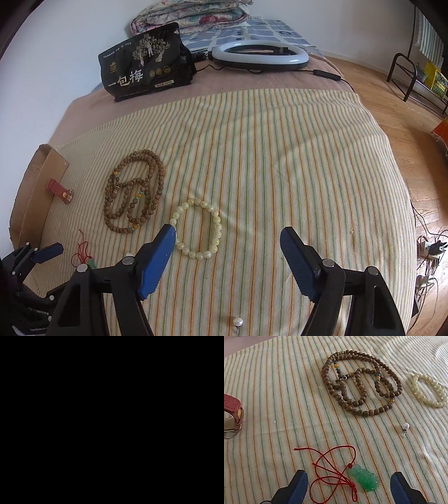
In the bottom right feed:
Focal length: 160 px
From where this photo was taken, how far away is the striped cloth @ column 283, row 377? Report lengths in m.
0.202m
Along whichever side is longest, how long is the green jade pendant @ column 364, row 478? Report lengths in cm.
3.1cm
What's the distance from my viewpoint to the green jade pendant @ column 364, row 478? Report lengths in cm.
14.6cm
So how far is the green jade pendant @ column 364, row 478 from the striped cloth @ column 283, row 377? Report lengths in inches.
6.6in
